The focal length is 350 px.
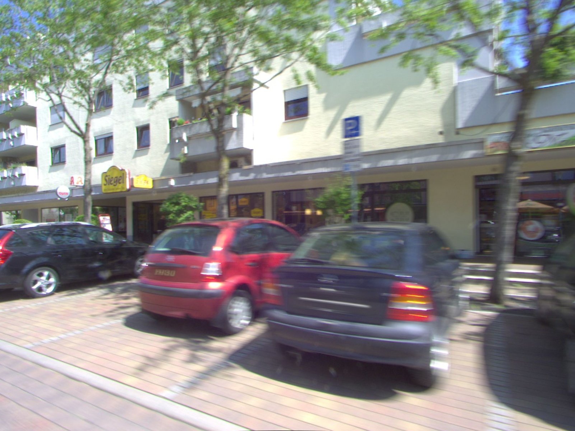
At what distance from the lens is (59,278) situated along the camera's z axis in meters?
7.66

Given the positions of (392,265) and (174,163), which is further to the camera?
(174,163)

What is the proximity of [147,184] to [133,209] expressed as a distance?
204 inches

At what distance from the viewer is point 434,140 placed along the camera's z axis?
1156 centimetres

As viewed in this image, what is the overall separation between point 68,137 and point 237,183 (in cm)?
1565

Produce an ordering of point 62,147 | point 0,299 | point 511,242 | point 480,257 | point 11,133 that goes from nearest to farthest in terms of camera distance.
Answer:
point 511,242
point 0,299
point 480,257
point 62,147
point 11,133

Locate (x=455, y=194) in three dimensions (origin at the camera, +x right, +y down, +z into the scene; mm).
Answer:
(5316, -645, 11264)

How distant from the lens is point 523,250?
10.4 m

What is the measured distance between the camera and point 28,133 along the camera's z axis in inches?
964

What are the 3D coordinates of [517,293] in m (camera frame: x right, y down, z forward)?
(4.50, 1.47, 6.95)

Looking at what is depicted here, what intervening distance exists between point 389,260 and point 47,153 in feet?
91.8

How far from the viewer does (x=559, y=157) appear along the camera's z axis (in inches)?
375

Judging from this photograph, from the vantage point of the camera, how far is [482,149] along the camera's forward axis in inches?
356

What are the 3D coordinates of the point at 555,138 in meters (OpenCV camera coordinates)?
(6.11, -1.70, 8.18)

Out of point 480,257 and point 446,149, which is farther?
point 480,257

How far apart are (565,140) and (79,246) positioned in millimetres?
11304

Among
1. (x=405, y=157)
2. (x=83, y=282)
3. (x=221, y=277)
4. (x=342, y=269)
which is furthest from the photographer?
(x=405, y=157)

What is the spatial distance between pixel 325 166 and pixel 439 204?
389 cm

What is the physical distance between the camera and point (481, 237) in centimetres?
1271

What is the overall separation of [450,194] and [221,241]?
9078 mm

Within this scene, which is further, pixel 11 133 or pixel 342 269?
pixel 11 133

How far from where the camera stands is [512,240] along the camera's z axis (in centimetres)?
590

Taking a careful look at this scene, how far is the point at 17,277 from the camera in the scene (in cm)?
685
